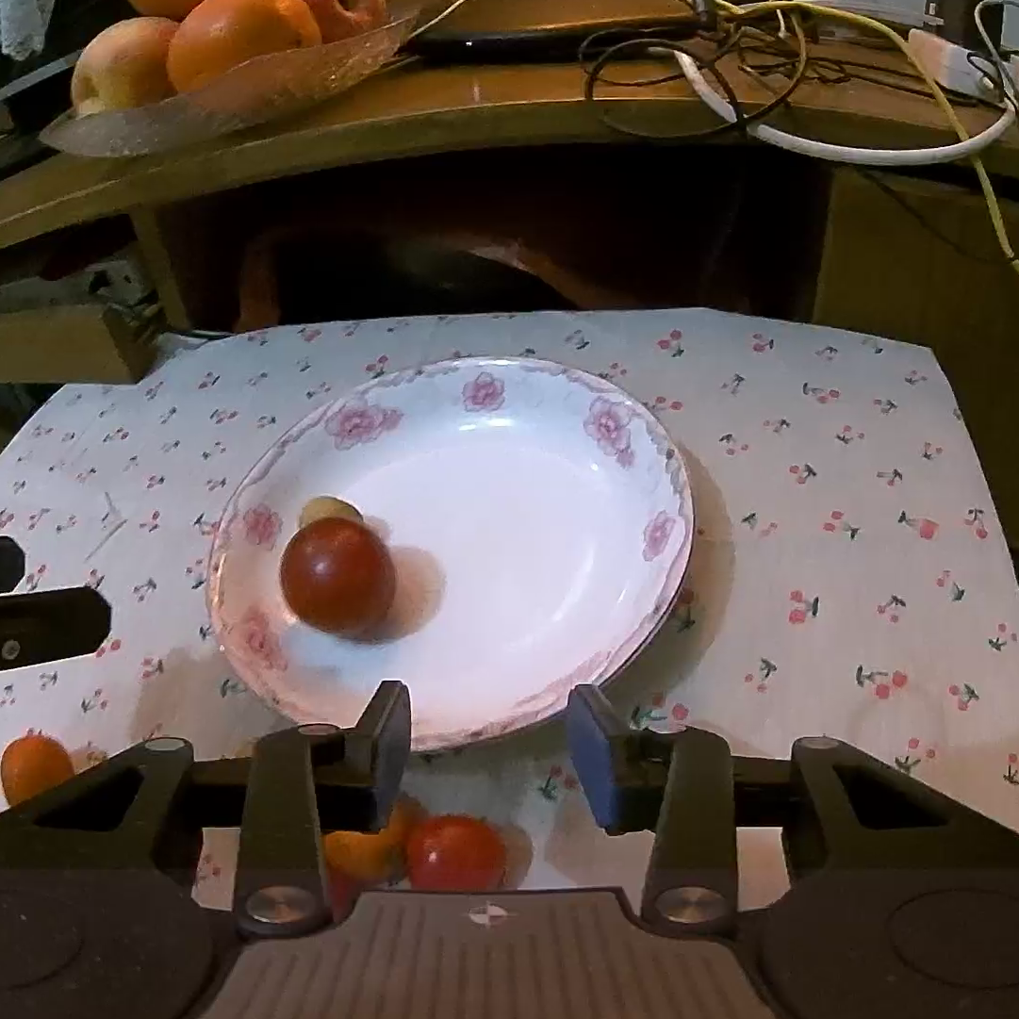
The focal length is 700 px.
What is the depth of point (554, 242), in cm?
39.5
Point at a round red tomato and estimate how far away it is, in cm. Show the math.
Pixel: (338, 579)
Edges: (281, 560), (396, 590)
Size in pixels = √((396 - 281)² + (590 - 560)²) = 119 px
Actual size ≈ 4.3 cm
Distance from the camera = focal length · actual size / size in pixels = 700 · 4.3 / 119 = 25.3 cm
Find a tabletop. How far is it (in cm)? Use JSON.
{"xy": [817, 527], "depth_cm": 26.2}
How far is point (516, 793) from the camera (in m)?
0.21
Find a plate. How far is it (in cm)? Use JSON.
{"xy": [563, 470], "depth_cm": 29.1}
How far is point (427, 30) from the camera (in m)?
0.38
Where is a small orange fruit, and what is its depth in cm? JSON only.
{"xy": [362, 852], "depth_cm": 19.0}
